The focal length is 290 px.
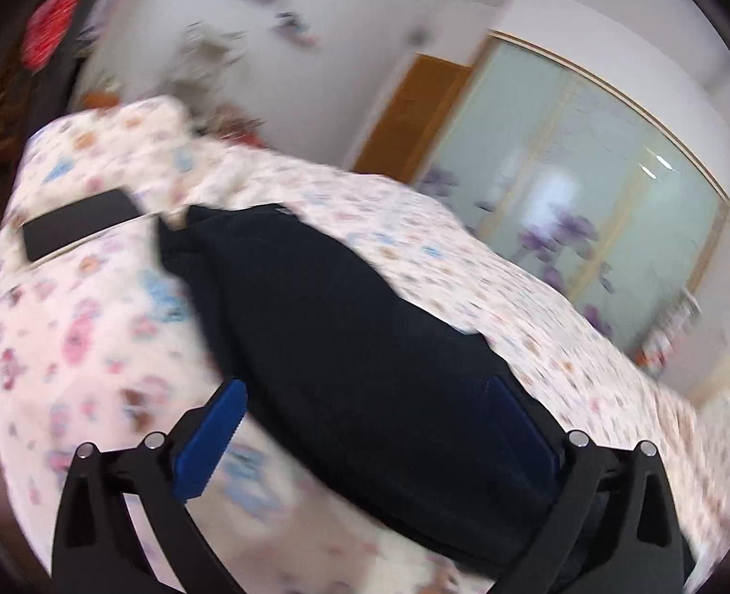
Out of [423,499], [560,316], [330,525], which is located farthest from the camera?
[560,316]

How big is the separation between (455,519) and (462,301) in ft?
1.333

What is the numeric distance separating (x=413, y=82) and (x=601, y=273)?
279.5 centimetres

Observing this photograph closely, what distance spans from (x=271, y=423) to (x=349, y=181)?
0.700 meters

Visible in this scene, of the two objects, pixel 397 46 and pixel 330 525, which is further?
pixel 397 46

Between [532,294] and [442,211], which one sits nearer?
[532,294]

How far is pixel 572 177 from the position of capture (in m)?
1.652

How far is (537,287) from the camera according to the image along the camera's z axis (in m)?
1.091

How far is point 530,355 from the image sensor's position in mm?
440

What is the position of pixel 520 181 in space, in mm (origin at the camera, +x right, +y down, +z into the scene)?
(1197, -887, 1890)

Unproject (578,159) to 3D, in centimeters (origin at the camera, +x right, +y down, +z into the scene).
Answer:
(161.6, -104.6, 158.9)

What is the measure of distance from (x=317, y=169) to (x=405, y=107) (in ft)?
9.357

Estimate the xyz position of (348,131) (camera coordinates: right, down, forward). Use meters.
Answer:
(-0.193, -1.857, 2.913)

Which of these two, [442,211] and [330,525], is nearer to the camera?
[330,525]

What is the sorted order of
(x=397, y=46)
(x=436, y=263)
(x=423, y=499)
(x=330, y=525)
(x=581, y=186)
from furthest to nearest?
(x=397, y=46) > (x=581, y=186) > (x=436, y=263) > (x=423, y=499) > (x=330, y=525)

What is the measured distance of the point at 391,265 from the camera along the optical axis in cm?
46.0

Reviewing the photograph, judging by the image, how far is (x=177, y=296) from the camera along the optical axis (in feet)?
0.560

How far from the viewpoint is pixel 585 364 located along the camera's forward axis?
0.631m

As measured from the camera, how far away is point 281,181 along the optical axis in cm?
49.6

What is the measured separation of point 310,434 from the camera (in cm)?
14.0

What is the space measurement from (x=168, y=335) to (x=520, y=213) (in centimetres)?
231.7

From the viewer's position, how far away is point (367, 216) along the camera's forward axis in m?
0.604

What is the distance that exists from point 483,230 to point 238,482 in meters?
2.332
